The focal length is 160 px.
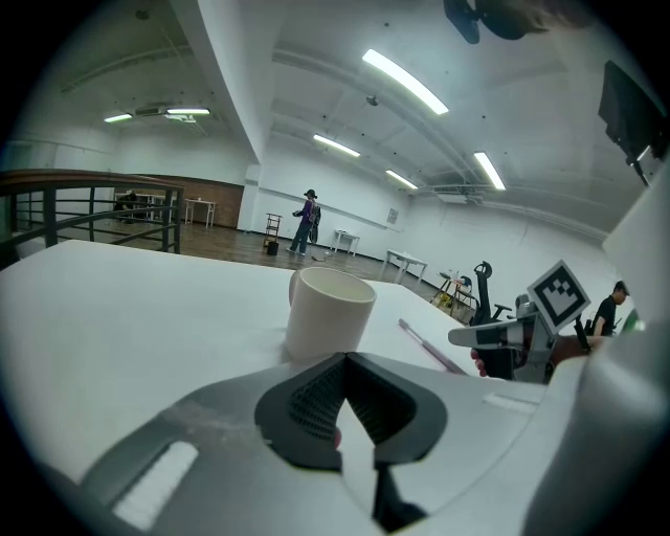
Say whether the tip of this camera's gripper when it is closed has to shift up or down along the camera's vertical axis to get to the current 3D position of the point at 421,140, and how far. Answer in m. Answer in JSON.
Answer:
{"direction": "up", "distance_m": 3.059}

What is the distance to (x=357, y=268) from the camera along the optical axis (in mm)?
4125

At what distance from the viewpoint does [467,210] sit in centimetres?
373.3

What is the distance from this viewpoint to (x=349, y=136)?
3.155m

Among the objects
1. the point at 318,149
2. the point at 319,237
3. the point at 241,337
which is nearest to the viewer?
the point at 241,337

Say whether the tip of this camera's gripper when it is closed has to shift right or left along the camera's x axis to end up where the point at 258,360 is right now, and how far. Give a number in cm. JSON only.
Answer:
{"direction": "left", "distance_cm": 9.6}

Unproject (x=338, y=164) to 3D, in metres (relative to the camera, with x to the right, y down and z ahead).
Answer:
(-0.060, -3.514, 4.453)

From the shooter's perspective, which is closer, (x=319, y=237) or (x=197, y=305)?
(x=197, y=305)

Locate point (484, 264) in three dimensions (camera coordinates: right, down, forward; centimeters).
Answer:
(150.6, -10.9, 132.1)

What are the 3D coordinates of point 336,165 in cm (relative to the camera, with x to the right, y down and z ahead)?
(-12.7, -347.1, 445.1)

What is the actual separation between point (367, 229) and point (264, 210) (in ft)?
11.950

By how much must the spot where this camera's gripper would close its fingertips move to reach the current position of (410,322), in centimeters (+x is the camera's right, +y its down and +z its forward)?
(15.2, 5.7, 22.4)

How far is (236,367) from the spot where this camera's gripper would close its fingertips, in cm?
12.0

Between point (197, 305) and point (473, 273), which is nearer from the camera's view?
point (197, 305)

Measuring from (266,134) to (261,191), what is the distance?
161.5 centimetres

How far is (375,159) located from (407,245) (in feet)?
10.577

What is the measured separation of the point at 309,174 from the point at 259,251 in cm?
302.1

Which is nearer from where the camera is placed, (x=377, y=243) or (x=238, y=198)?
(x=238, y=198)

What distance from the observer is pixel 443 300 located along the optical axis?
7.398ft

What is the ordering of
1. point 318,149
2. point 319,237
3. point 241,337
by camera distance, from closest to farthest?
point 241,337
point 318,149
point 319,237

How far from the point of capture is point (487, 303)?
1263 mm

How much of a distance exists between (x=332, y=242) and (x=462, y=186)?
440.3 centimetres

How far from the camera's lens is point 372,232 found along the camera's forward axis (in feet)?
19.117

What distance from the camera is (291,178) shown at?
13.846ft

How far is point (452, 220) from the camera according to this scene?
163.42 inches

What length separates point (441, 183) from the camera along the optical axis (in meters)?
4.105

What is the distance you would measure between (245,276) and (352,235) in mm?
5551
